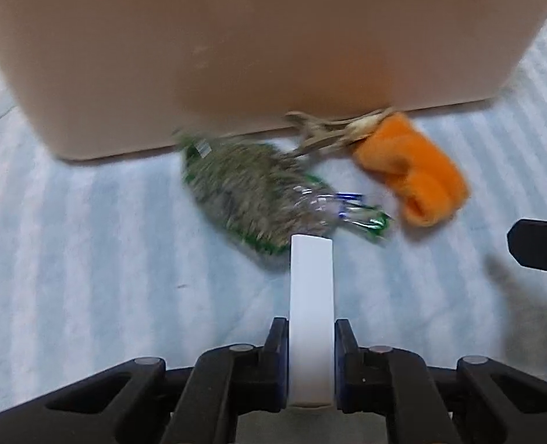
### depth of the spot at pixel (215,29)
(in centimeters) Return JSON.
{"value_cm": 14.3}

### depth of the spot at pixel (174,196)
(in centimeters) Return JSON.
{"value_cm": 19.1}

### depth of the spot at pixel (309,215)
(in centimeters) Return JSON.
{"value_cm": 16.7}

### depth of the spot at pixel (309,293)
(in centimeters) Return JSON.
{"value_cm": 14.2}

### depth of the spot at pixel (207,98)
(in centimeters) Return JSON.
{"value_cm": 17.4}

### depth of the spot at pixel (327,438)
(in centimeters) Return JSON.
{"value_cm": 14.4}

